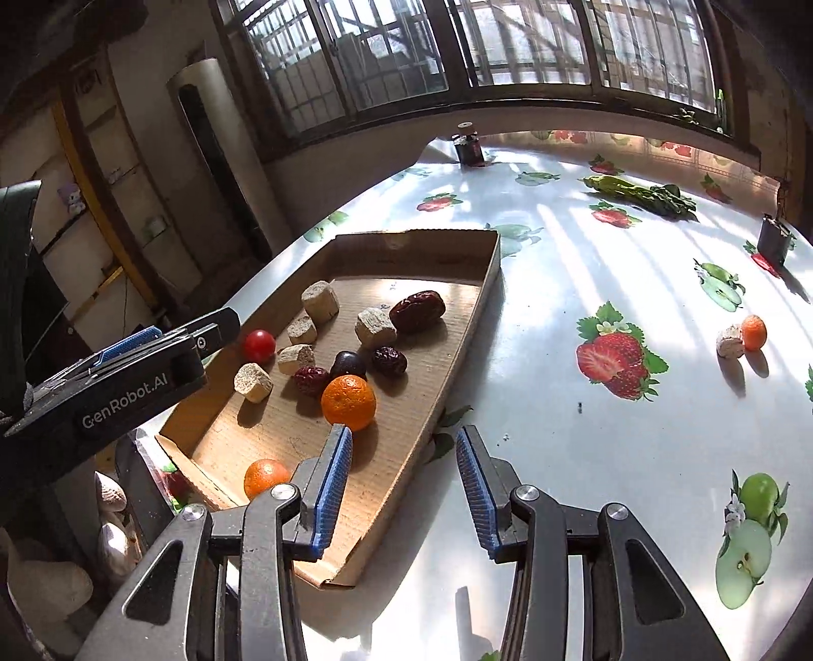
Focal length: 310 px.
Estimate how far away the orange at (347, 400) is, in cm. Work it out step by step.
True span ≈ 3.4 cm
Edges: (323, 392), (375, 411)
Span in pixels = √((375 - 323)² + (411 - 392)²) = 55 px
Distance from the camera = focal length × true span / span in pixels = 310 × 3.4 / 55 = 19.2 cm
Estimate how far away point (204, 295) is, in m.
1.307
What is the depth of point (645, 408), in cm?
15.3
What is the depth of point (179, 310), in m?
1.479
